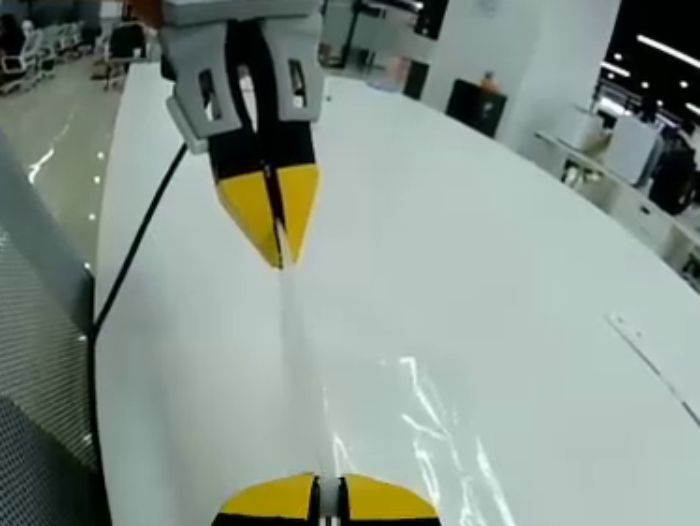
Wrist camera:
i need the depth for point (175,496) 17.4cm.
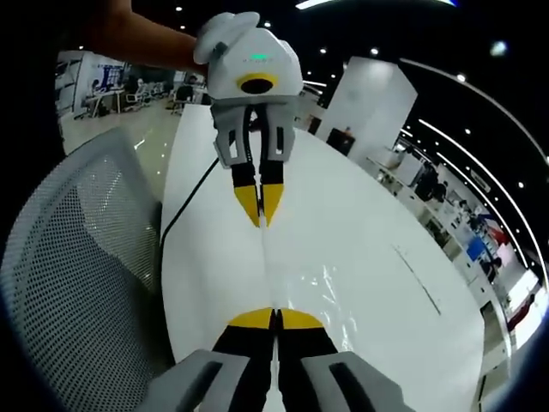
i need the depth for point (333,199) 55.5cm.
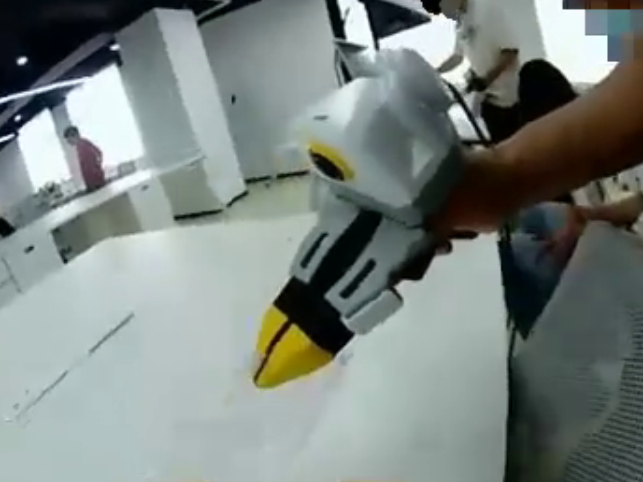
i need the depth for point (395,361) 40.6cm.
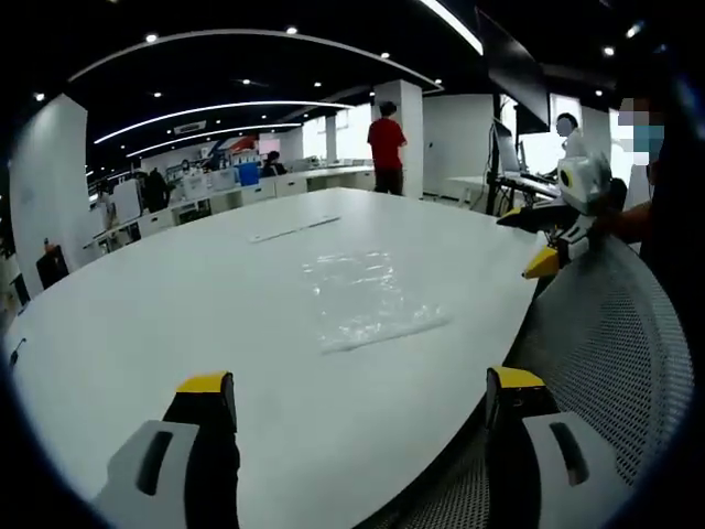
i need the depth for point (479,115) 367.3cm.
